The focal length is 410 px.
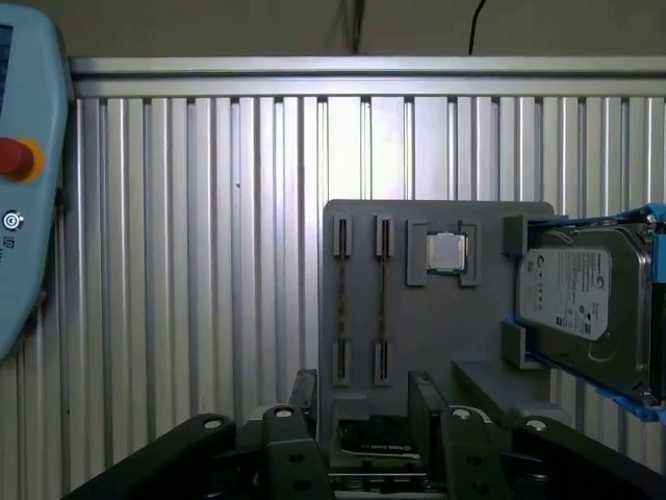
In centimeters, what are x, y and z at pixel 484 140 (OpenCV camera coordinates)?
(13.6, -10.3, 37.0)

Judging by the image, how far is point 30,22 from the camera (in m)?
0.328

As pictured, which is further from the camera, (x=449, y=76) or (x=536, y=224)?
(x=449, y=76)

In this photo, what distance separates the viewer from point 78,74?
1.215 feet

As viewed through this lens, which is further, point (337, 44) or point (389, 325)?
point (337, 44)

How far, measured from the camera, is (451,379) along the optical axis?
14.45 inches

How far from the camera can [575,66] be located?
0.366m

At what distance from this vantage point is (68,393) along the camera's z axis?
1.231ft

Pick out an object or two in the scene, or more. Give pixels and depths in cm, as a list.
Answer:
- ram [382,302]: 36.2 cm
- small square silver processor chip [447,251]: 35.6 cm
- ribbed aluminium table [209,261]: 37.2 cm

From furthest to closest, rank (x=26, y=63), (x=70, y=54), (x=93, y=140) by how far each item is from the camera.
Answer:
(x=70, y=54) → (x=93, y=140) → (x=26, y=63)

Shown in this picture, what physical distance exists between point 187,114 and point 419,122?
8.30 inches

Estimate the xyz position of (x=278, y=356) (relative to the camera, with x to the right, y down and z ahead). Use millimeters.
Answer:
(-50, 93, 373)

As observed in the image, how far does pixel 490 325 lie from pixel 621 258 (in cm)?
14.5

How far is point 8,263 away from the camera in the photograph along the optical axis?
1.091 feet

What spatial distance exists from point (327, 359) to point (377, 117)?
22.2cm

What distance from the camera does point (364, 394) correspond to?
1.208 ft

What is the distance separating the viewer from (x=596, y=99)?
1.213ft

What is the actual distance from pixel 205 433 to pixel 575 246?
0.890 feet
